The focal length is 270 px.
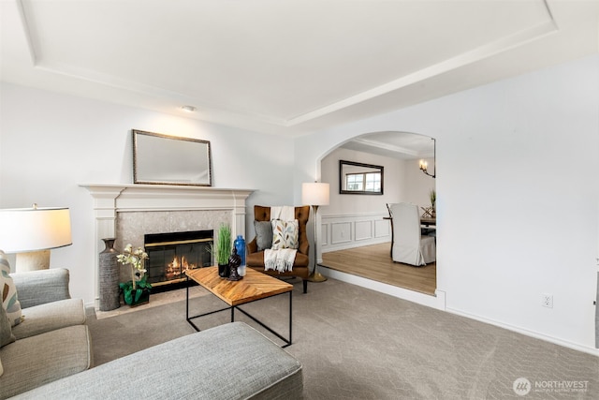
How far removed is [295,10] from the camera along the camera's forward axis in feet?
5.80

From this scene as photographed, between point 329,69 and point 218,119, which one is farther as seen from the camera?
point 218,119

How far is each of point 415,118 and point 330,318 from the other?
2432mm

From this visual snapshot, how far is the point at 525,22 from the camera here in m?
1.87

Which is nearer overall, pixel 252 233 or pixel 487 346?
pixel 487 346

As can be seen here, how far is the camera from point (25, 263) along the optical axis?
6.99 feet

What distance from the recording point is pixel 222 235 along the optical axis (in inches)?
98.9

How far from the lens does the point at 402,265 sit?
453 centimetres

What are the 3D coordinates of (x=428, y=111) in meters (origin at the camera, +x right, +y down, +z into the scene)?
(1.46, -1.00, 3.09)

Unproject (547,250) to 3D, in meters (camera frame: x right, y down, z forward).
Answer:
(2.09, 0.43, 2.30)

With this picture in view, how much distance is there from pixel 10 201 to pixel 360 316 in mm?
3603

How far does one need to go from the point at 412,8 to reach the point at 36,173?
12.0 feet

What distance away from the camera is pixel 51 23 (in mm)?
1883

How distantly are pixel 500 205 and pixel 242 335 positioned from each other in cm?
257

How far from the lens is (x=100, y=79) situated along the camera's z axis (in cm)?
264

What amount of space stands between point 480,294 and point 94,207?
416 cm

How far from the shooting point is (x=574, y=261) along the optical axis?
7.18 ft

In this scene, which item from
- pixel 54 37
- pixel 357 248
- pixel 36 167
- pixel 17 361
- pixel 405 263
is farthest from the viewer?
pixel 357 248

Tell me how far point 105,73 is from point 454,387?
149 inches

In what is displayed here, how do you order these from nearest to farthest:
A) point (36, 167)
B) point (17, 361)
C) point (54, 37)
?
point (17, 361), point (54, 37), point (36, 167)

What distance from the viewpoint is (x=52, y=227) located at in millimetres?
2084

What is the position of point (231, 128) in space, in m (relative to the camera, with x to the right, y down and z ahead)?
(-1.04, -1.09, 4.20)

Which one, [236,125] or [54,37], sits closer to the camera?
[54,37]
